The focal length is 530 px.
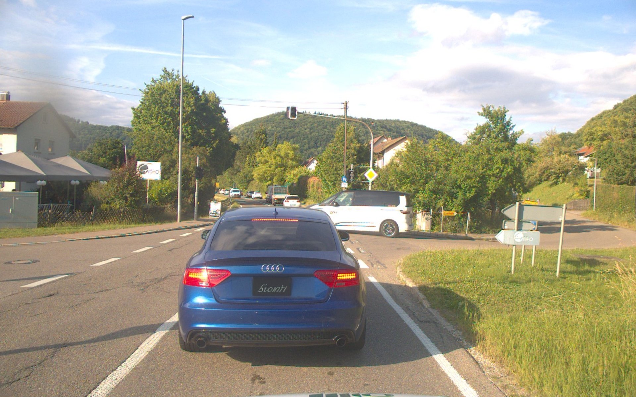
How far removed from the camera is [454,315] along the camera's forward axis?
7.17 m

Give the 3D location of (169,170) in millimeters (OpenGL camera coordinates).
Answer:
(-13559, 2056, -47104)

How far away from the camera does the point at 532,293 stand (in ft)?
29.4

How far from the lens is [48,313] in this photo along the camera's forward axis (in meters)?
7.11

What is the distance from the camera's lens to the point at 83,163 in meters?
38.1

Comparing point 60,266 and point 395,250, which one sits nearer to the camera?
point 60,266

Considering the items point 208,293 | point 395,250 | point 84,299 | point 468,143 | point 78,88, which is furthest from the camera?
point 78,88

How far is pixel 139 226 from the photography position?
79.3 feet

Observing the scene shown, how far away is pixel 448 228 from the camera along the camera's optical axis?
27605mm

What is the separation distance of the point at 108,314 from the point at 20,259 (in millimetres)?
8502

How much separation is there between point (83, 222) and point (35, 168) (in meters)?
7.00

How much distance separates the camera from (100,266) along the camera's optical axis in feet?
40.2

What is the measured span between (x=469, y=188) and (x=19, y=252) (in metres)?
19.9

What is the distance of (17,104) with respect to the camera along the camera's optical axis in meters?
51.7

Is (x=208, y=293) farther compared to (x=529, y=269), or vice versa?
(x=529, y=269)

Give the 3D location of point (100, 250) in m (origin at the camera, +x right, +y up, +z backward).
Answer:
(-6.71, -1.58, -16.09)

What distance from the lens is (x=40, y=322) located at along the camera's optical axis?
6570 mm

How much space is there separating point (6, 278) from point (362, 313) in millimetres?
9153

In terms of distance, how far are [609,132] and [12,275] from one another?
69.6 metres

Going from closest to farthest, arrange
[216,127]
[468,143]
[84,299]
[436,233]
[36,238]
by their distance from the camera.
1. [84,299]
2. [36,238]
3. [436,233]
4. [468,143]
5. [216,127]

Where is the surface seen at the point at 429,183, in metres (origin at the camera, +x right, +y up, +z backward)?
(5.50, 0.61, -27.77)

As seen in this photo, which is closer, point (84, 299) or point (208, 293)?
point (208, 293)

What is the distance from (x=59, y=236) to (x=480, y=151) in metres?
20.0
